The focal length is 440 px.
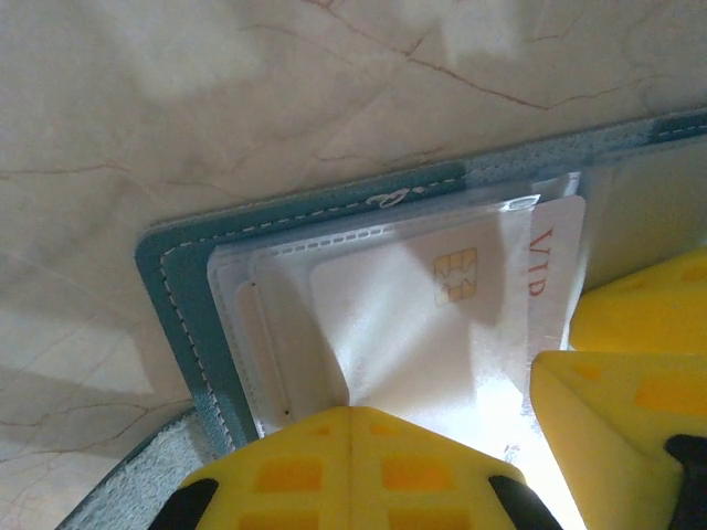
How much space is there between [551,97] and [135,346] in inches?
3.53

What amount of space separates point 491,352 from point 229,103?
7.3 cm

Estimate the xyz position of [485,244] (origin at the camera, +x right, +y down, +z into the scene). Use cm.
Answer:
(2.6, -0.4, 8.2)

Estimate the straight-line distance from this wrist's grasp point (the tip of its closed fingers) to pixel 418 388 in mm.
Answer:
17

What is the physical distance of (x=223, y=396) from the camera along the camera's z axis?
0.278 feet

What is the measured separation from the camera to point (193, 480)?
63 millimetres

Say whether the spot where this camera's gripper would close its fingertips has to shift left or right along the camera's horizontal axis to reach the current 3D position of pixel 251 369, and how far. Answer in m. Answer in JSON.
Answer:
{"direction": "left", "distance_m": 0.019}

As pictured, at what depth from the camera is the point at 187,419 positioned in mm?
88

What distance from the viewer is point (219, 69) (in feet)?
0.202

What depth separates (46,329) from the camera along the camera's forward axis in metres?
0.073

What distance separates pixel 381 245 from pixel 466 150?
24 mm

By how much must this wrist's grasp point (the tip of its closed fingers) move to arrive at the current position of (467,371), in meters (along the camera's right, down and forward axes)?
(0.026, -0.012, 0.003)

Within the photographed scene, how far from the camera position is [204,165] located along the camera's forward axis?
6.7 centimetres

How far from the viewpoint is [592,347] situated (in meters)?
0.103

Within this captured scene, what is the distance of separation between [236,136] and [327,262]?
25 millimetres

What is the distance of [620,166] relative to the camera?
8.8cm

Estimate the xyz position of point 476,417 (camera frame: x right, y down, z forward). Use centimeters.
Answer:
(3.1, 3.7, 10.5)

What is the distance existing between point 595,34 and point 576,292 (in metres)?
0.054

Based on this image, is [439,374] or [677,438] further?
[439,374]

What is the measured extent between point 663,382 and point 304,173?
6.8 centimetres

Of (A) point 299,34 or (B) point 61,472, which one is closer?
(A) point 299,34

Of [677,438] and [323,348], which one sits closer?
[677,438]

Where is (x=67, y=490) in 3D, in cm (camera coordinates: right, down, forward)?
(-5.9, 4.8, 9.1)

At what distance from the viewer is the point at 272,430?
0.295ft
